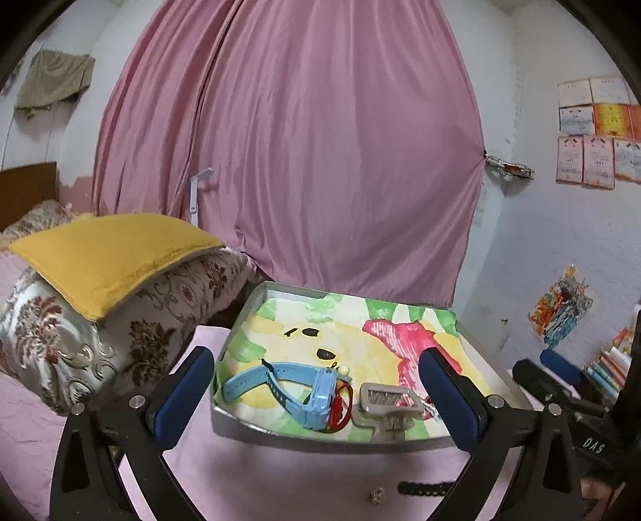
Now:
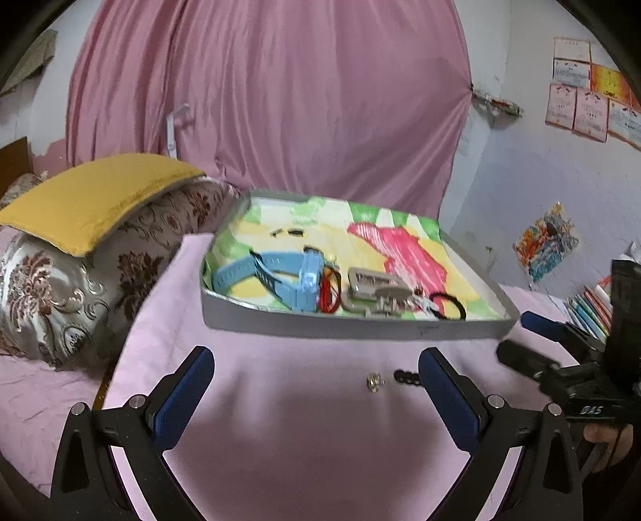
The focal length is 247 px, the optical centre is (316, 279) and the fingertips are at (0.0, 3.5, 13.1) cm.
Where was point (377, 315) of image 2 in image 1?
[386, 433]
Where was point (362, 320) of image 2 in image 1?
[371, 444]
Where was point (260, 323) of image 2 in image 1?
[269, 441]
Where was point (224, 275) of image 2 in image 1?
[235, 384]
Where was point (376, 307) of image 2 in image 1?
[386, 425]
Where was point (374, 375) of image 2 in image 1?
[378, 490]
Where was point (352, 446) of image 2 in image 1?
out of view
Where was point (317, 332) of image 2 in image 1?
[325, 450]
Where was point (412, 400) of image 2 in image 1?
[412, 510]
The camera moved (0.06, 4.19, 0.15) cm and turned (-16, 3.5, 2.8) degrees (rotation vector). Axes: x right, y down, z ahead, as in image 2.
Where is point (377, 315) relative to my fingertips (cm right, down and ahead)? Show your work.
In image 1: (386, 433)
Lens distortion: too large to triangulate
Estimated depth: about 20.0 cm
Right of the camera = (x - centre x) * depth / focal length = (377 - 316) * 20.0 / 247 = 4.9 cm
Down from the camera = (y - centre y) * depth / focal length = (315 - 279) * 20.0 / 247 = 2.9 cm
From the fingertips = (right, down, depth) - fingertips = (4.9, 2.9, 20.0) - (0.0, 3.5, 13.1) = (4.9, -0.6, 6.9) cm
Between the fingers? no
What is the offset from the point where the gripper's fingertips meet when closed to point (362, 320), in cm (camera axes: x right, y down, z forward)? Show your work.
In image 1: (371, 444)
Lens distortion: too large to triangulate
Estimated depth: about 17.5 cm
Right of the camera = (x - centre x) * depth / focal length = (362 - 316) * 17.5 / 247 = 3.3 cm
Down from the camera = (y - centre y) * depth / focal length = (320 - 279) * 17.5 / 247 = 2.9 cm
From the fingertips = (right, down, depth) - fingertips = (3.3, 2.9, 17.5) - (0.0, 3.5, 13.1) = (3.3, -0.6, 4.4) cm
Between the fingers? no
